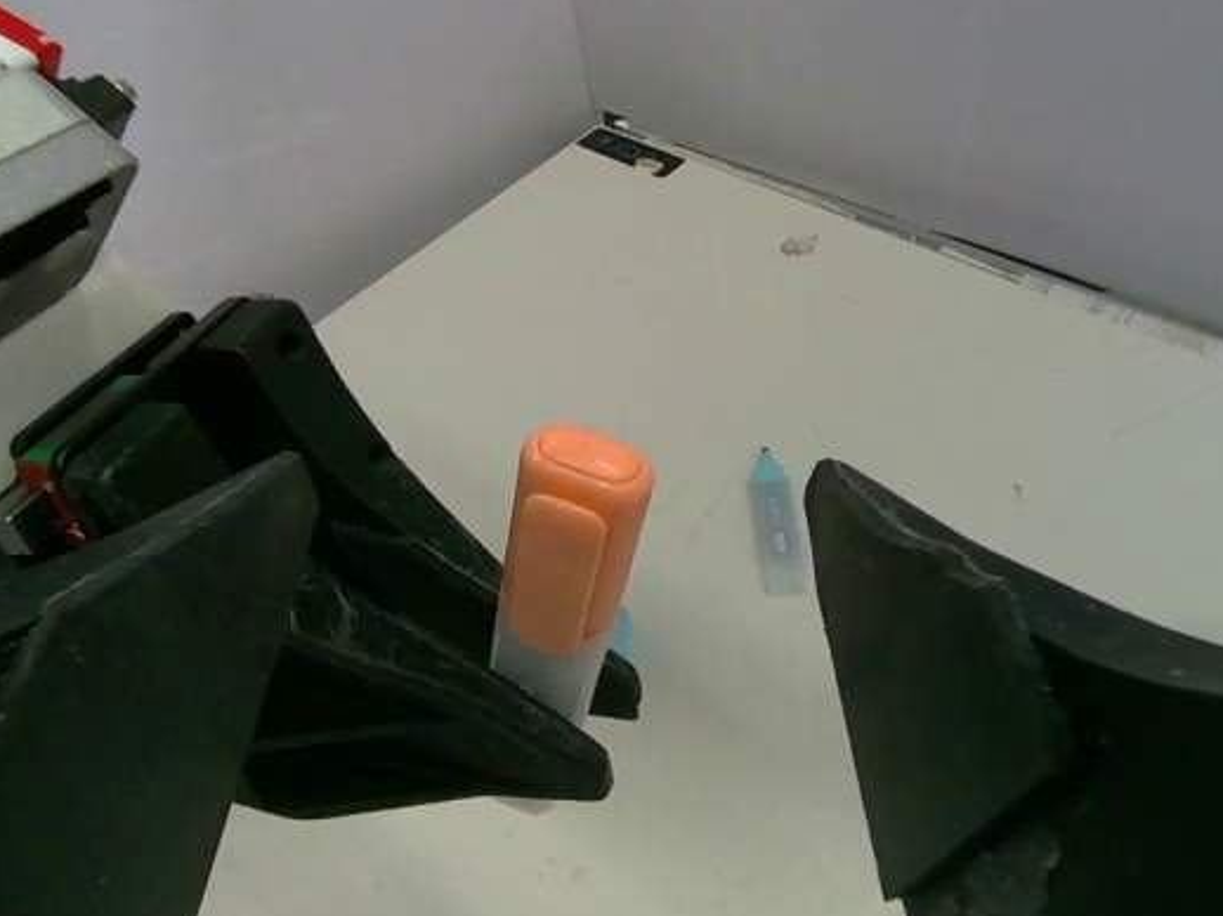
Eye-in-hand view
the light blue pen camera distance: 54.8 cm
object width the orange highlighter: 2.1 cm
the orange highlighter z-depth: 15.1 cm
